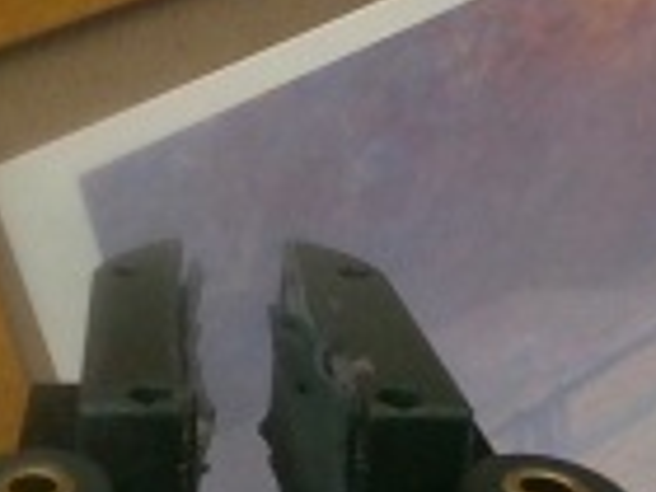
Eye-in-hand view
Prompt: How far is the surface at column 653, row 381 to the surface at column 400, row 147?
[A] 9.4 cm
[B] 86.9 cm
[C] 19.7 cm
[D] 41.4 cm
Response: [A] 9.4 cm

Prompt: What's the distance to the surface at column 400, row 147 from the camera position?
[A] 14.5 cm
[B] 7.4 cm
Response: [A] 14.5 cm

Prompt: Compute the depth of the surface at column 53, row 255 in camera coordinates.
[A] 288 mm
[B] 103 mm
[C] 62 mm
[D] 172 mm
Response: [B] 103 mm

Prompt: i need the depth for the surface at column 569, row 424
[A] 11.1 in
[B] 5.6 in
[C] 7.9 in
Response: [C] 7.9 in

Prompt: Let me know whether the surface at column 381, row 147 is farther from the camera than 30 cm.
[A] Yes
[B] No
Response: [B] No

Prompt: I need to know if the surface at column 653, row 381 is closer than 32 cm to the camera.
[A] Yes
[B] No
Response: [A] Yes

